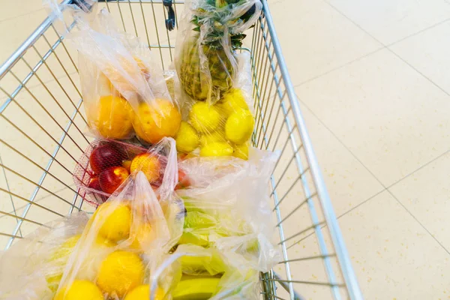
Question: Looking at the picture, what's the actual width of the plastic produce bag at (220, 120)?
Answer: Roughly 6.9 inches

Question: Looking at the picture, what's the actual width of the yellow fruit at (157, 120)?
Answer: Roughly 3.5 inches

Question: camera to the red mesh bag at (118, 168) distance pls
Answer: Roughly 28.4 inches

